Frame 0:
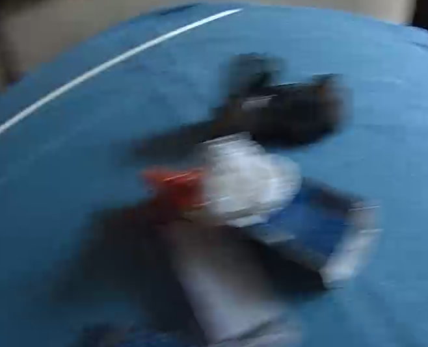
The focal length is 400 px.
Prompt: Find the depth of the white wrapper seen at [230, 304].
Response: It's roughly 0.216 meters from the lens.

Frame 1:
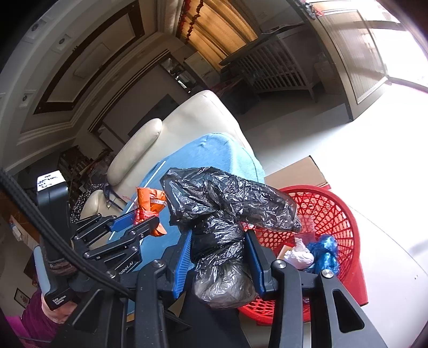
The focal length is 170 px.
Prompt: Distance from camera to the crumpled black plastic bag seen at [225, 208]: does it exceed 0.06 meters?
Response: yes

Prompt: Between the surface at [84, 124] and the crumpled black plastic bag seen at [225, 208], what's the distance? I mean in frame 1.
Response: Best guess: 5.628 meters.

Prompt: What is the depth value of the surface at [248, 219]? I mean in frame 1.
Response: 0.125 meters from the camera.

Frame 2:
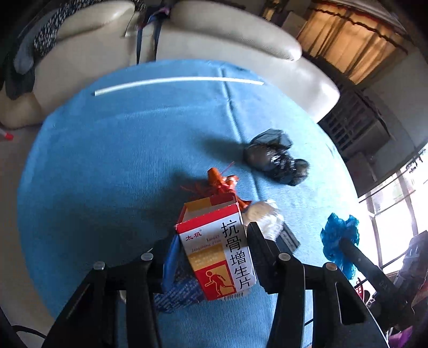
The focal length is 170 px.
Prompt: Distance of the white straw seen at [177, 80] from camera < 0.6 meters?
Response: yes

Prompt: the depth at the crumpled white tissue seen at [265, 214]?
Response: The camera is 0.143 meters from the crumpled white tissue seen at [265, 214].

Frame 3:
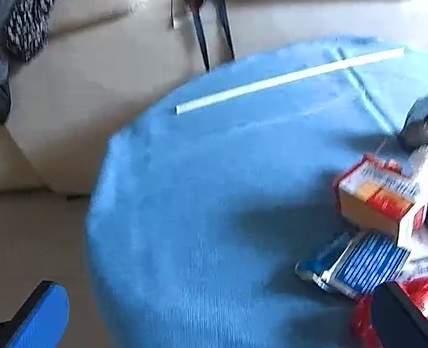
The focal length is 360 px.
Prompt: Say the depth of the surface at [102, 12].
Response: Around 0.801 meters.

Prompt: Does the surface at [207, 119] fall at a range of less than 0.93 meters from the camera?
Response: yes

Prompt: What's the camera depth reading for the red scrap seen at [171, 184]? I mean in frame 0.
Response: The red scrap seen at [171, 184] sits about 0.278 meters away.

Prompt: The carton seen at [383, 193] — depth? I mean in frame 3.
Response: Maybe 0.296 meters.

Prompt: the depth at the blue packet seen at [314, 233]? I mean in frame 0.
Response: About 0.219 meters from the camera.

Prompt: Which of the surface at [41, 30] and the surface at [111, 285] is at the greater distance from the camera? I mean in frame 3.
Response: The more distant is the surface at [41, 30].

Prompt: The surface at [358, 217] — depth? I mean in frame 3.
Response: Approximately 0.321 meters.

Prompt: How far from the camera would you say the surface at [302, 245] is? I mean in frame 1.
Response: Looks like 0.257 meters.

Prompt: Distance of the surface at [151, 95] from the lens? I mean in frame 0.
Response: The surface at [151, 95] sits about 0.466 meters away.

